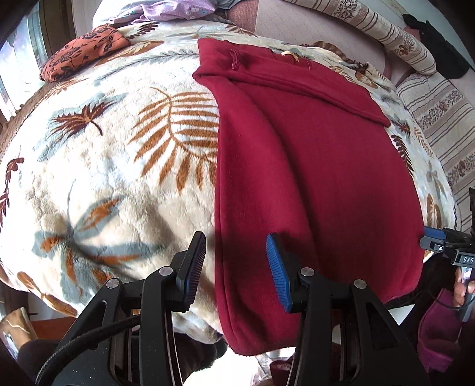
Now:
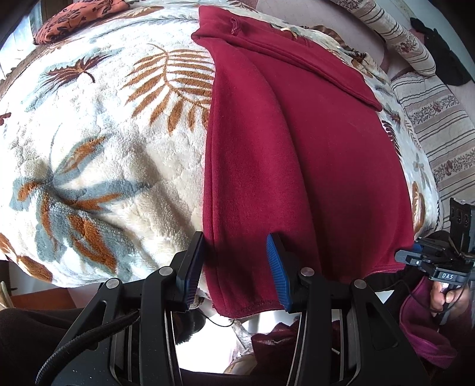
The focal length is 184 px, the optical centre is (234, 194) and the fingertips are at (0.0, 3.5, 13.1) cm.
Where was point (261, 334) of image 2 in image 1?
[281, 361]
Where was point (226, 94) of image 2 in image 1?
[231, 143]
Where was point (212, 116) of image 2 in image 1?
[218, 167]
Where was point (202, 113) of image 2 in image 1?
[209, 168]
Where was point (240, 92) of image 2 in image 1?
[244, 138]
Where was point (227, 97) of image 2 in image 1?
[232, 146]
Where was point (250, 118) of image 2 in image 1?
[255, 171]
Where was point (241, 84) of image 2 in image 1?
[244, 132]
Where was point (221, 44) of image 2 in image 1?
[222, 83]
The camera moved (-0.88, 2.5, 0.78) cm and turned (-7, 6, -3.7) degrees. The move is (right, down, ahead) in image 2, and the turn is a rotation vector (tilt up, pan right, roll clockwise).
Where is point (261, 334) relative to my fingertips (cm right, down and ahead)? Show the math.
Match in image 1: (281, 361)
Lens distortion: too large to triangulate
Estimated depth ≈ 23.8 cm
Right of the camera ≈ 4.5 cm
Down from the camera ≈ 23.3 cm
Offset = (right, down, depth) - fingertips = (4.5, 23.3, 23.8) - (0.0, 3.5, 13.1) = (4.5, 19.8, 10.7) cm
Between the fingers? no
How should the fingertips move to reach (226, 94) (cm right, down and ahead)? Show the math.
Match in image 1: (231, 143)
Lens distortion: too large to triangulate
Estimated depth ≈ 14.6 cm
Right of the camera ≈ -0.7 cm
Down from the camera ≈ -8.9 cm
Offset = (right, down, depth) - fingertips = (-0.7, -8.9, 14.6) - (0.0, 3.5, 13.1) = (-0.7, -12.4, 1.5) cm
Between the fingers? no
